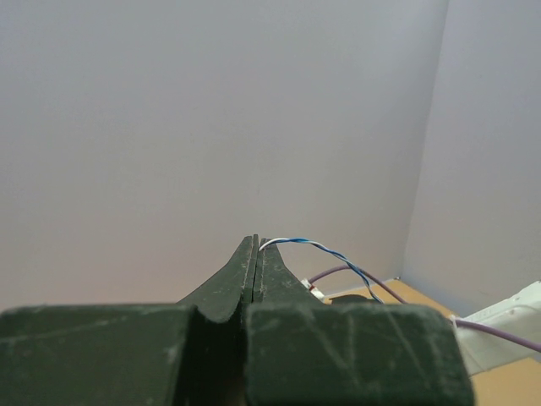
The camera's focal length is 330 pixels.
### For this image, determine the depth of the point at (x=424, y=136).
95.4 cm

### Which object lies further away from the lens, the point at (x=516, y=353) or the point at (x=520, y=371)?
The point at (x=520, y=371)

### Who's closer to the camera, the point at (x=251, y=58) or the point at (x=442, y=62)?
The point at (x=251, y=58)

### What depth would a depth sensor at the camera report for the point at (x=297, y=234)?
84.7 cm

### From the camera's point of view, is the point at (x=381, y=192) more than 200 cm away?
No

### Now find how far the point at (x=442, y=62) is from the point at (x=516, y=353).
78.5 cm

